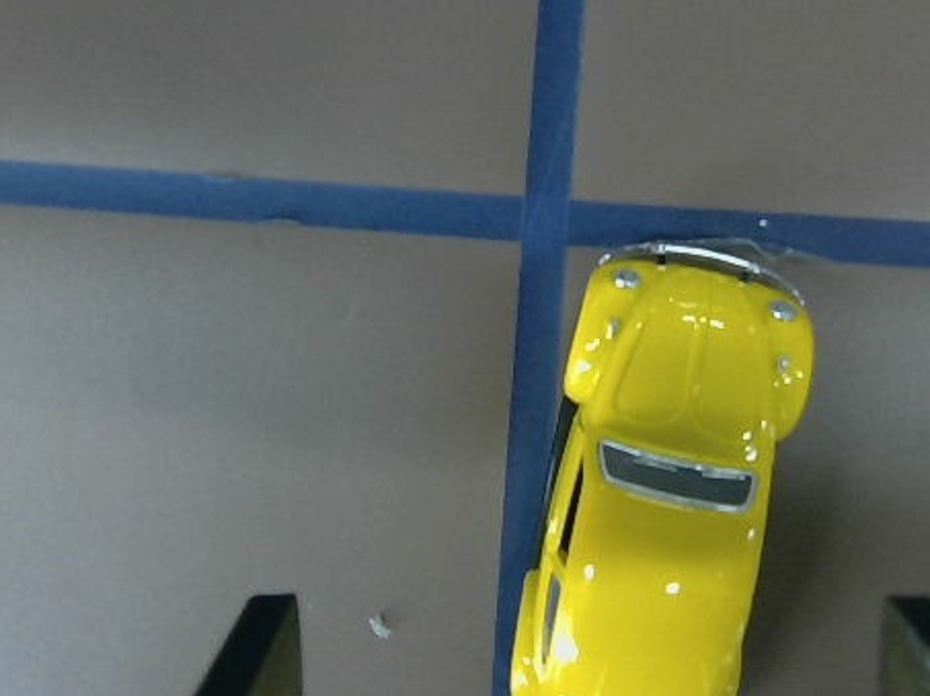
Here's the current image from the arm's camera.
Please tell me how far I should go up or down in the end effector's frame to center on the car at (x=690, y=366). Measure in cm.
up by 4
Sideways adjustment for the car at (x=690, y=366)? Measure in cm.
right by 2
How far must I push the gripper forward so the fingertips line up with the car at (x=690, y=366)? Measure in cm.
2
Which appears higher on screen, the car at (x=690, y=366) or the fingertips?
the car at (x=690, y=366)
